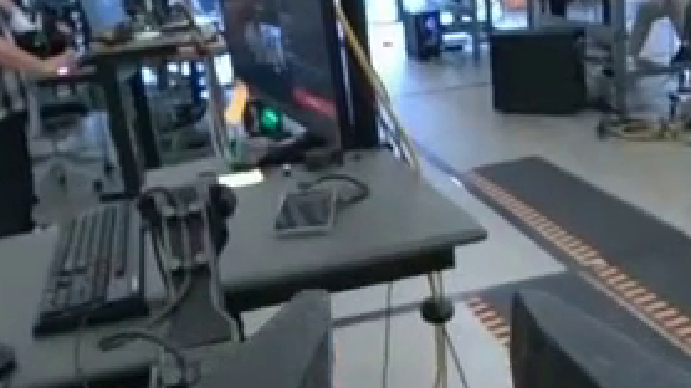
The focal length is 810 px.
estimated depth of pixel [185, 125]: 16.4 feet.
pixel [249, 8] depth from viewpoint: 4.2 feet.
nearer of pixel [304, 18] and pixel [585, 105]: Pixel [304, 18].
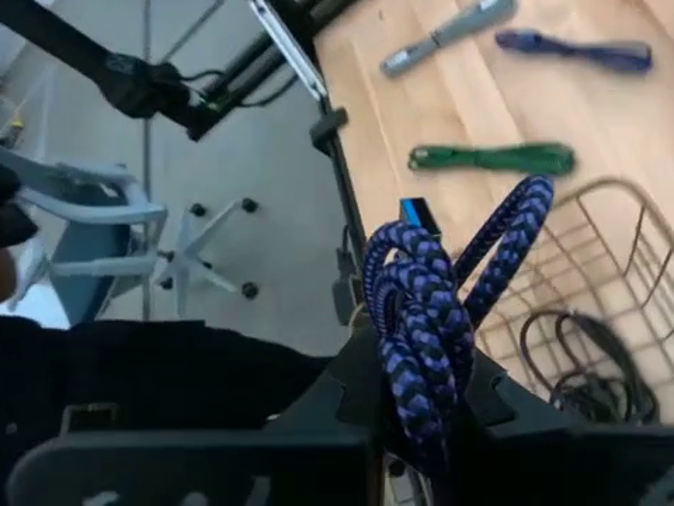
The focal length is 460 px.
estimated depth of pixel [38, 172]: 4.9 feet.
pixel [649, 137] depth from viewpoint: 1.2 feet.
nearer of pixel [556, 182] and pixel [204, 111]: Pixel [556, 182].
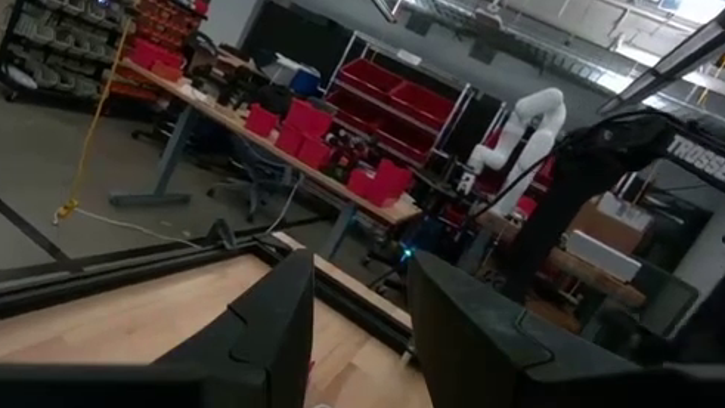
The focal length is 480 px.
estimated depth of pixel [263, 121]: 8.5 feet.
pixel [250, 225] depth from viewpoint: 12.3 feet.
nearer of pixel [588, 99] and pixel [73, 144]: Pixel [73, 144].
